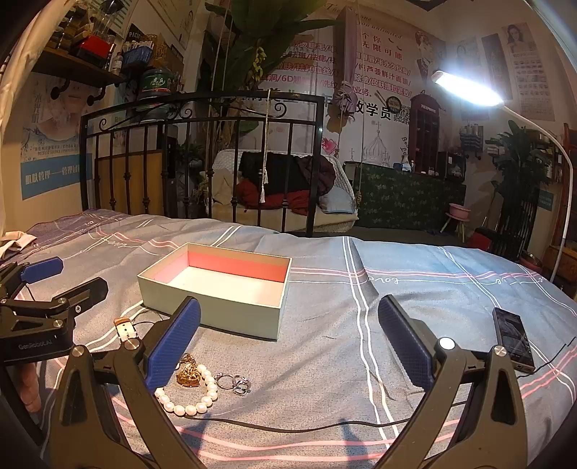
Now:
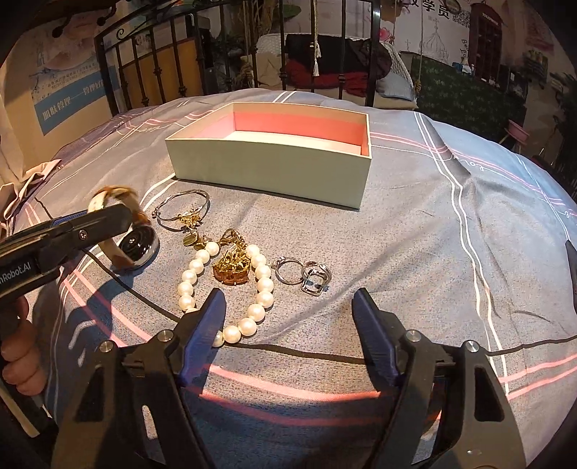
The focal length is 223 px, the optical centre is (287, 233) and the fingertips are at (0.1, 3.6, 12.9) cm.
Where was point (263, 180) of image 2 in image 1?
[208, 320]
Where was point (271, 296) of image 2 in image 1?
[216, 394]
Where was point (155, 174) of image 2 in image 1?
[127, 298]
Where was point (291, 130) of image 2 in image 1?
[232, 270]
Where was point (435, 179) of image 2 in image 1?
[345, 306]
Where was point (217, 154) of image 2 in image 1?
[175, 297]
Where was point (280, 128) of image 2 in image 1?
[223, 268]
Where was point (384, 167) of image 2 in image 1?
[303, 301]
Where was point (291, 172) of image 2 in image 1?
[227, 316]
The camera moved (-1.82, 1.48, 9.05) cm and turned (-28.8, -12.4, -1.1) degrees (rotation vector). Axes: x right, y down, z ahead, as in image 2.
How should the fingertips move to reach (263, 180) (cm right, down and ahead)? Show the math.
Match in image 1: (208, 320)
Lens distortion: too large to triangulate
Depth by eye: about 19.2 cm
Right of the camera = (x - centre x) * depth / focal length = (263 - 287) * 19.2 / 223 = -2.1 cm
Down from the camera = (y - centre y) * depth / focal length = (180 - 233) * 19.2 / 223 = -4.6 cm
From the fingertips = (right, down, depth) - fingertips = (-2.1, -4.6, 19.2) - (0.1, 3.6, 12.9) = (-2.2, -8.2, 6.3) cm
Between the fingers? no
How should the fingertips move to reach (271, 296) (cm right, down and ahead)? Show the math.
Match in image 1: (216, 394)
Lens distortion: too large to triangulate
Depth by eye: about 12.0 cm
Right of the camera = (x - centre x) * depth / focal length = (271 - 287) * 12.0 / 223 = -0.9 cm
Down from the camera = (y - centre y) * depth / focal length = (296 - 233) * 12.0 / 223 = 3.4 cm
From the fingertips = (right, down, depth) - fingertips = (-0.9, 3.4, 12.0) - (0.1, 3.6, 12.9) = (-1.0, -0.2, -0.9) cm
Between the fingers? yes
